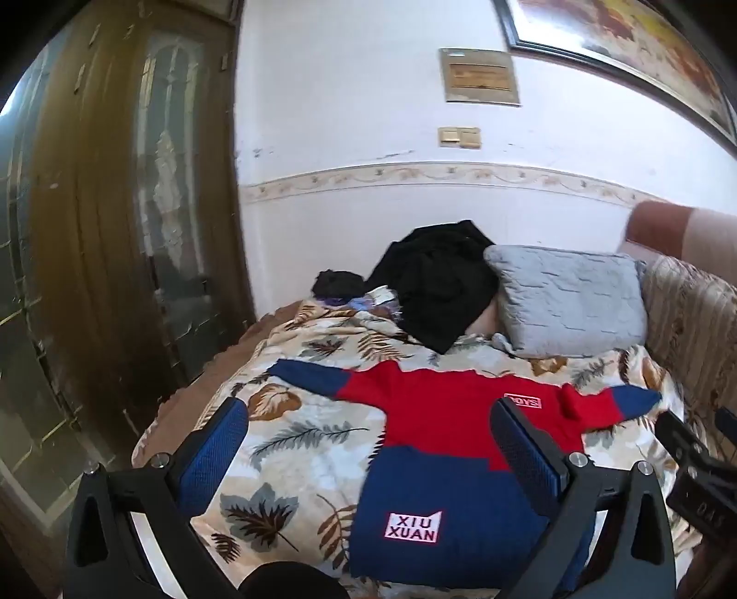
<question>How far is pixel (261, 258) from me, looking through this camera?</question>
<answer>approximately 140.4 centimetres</answer>
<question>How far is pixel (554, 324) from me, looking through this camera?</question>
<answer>approximately 68.6 centimetres</answer>
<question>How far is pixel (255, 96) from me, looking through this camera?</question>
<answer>approximately 108.2 centimetres</answer>
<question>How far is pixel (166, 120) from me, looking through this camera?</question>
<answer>approximately 72.6 centimetres</answer>
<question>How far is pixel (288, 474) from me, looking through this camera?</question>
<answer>approximately 43.3 centimetres</answer>
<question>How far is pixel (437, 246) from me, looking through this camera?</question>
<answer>approximately 103.2 centimetres</answer>
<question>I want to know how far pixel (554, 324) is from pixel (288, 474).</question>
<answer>approximately 77.0 centimetres</answer>
